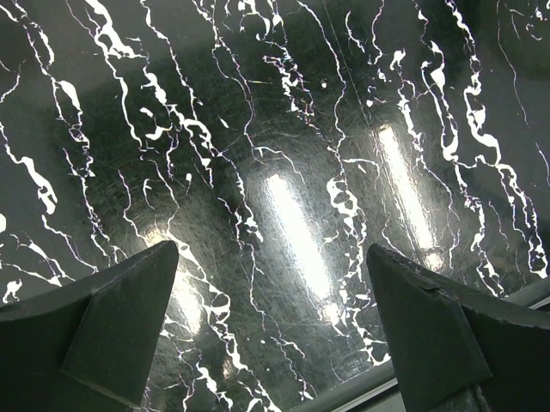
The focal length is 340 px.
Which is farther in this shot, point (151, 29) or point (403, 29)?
point (403, 29)

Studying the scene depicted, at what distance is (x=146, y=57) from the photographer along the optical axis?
0.963 ft

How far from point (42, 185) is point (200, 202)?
0.14m

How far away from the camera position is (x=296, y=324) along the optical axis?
33.5 centimetres

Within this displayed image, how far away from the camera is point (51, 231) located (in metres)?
0.29

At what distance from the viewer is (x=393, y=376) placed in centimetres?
36.0

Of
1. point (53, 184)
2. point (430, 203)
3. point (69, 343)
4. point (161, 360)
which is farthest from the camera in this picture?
point (430, 203)

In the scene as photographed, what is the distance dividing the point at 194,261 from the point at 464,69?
1.097 feet

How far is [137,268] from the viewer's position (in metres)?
0.11

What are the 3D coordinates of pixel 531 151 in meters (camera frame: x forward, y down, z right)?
(0.363, -0.063, 0.279)

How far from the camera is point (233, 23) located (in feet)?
0.99

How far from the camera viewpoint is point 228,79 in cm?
30.6

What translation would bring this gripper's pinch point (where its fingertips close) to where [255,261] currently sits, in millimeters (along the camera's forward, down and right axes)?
(174, 31, -18)

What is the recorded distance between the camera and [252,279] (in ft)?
1.06

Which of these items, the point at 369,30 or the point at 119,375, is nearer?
the point at 119,375

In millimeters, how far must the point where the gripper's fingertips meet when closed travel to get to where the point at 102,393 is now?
81

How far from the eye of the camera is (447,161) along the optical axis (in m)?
0.35

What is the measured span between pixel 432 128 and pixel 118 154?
0.31 meters

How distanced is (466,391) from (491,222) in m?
0.35

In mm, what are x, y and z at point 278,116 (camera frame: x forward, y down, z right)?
(316, -88, 2)

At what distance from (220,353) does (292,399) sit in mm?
91

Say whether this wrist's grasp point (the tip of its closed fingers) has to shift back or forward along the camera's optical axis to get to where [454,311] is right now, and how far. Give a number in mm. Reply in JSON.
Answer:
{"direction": "back", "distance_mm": 70}

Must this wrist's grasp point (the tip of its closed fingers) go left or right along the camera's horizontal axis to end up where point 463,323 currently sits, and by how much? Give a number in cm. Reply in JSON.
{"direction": "right", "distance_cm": 4.4}

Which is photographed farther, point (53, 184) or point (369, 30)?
point (369, 30)

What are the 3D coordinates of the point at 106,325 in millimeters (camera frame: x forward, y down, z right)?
(89, 31, -46)

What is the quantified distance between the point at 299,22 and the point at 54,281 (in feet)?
1.07

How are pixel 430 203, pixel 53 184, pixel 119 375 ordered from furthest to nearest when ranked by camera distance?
1. pixel 430 203
2. pixel 53 184
3. pixel 119 375
